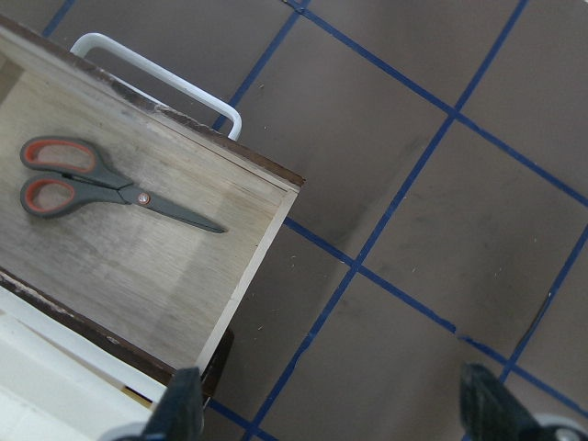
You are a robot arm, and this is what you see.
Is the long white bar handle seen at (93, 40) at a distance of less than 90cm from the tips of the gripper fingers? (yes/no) yes
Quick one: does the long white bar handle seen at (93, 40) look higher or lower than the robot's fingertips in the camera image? higher
